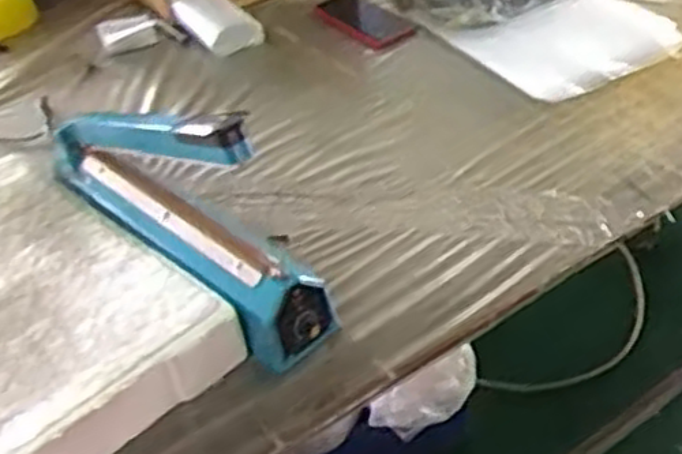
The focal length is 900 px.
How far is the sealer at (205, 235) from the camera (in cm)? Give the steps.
Edge pixels: (73, 117), (320, 345)
True span ≈ 32.8 cm
Span in pixels = √((320 - 73)² + (345 - 117)²) = 336 px
Depth = focal length · true span / span in pixels = 900 · 32.8 / 336 = 87.9 cm
